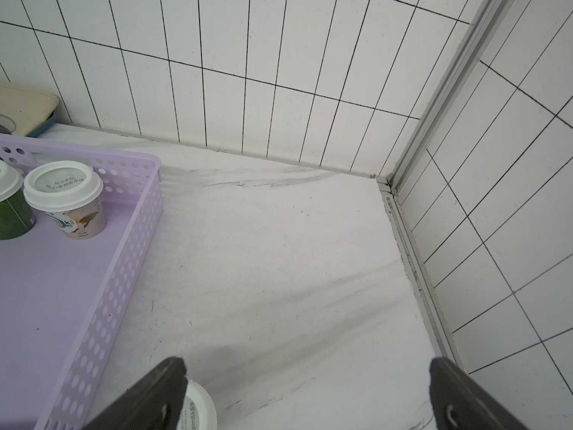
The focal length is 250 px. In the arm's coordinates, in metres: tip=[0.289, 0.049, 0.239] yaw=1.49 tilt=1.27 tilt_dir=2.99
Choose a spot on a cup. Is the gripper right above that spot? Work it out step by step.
Cup: at (200, 415)
Spot straight below the gripper: below the image
Gap right in the image ≈ -0.054 m
Gap up in the image ≈ 0.012 m
Image right, in the arm's axes = (cos(yaw), sin(yaw)) = (cos(1.49), sin(1.49)) = (0.081, 0.997)
Image up, in the arm's axes = (-sin(yaw), cos(yaw)) = (-0.997, 0.081)
Move = gap right · image right + gap up · image up = -0.054 · (0.081, 0.997) + 0.012 · (-0.997, 0.081) = (-0.016, -0.053) m
Goal = tip + move = (0.289, 0.049) + (-0.016, -0.053) = (0.273, -0.004) m
Length of the move = √((-0.016)² + (-0.053)²) = 0.055 m
Lined up (within 0.02 m)? 0.055 ≥ 0.02, so no
